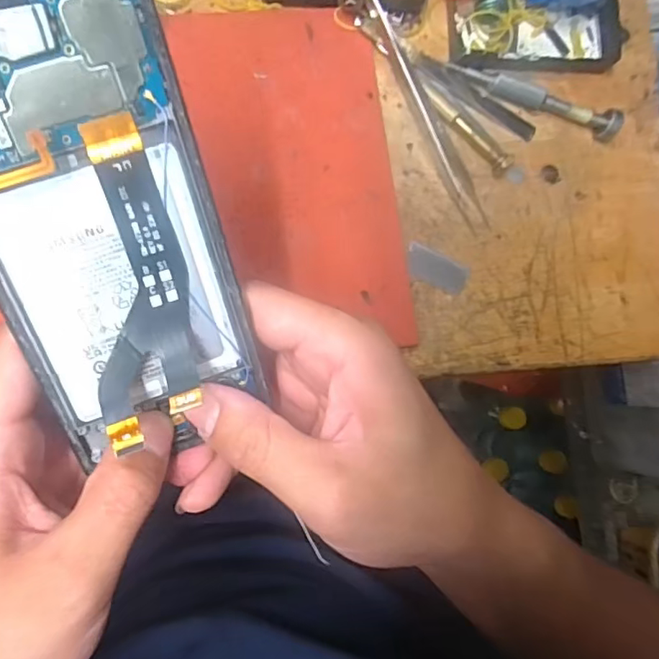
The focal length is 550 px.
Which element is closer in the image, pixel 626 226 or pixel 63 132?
pixel 63 132

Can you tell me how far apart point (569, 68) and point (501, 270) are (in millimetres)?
136

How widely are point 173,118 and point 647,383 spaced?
43.5 centimetres

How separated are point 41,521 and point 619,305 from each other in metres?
0.34

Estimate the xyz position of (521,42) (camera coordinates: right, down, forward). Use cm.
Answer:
(11.5, -17.6, 36.1)

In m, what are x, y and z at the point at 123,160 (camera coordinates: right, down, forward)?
(-0.063, -0.051, 0.161)

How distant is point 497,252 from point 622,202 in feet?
0.29

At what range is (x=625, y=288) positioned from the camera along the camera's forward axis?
0.36 meters

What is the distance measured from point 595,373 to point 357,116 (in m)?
0.33

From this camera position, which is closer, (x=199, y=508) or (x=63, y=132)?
(x=63, y=132)

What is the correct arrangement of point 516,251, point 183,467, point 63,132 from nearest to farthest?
point 63,132 < point 183,467 < point 516,251

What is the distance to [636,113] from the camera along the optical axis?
376 millimetres

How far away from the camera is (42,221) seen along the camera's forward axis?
15.8cm

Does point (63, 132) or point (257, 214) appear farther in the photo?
point (257, 214)

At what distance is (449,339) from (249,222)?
5.27 inches

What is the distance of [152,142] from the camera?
163 millimetres

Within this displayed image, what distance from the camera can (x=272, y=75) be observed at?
12.54 inches

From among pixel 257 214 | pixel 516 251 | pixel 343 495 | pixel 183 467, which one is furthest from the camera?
pixel 516 251

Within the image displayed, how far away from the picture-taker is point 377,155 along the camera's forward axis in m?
0.33

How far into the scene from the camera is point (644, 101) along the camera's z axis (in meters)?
0.38

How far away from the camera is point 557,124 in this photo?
1.190ft

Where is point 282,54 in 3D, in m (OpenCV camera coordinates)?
(-0.029, -0.159, 0.321)

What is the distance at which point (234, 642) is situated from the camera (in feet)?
1.00
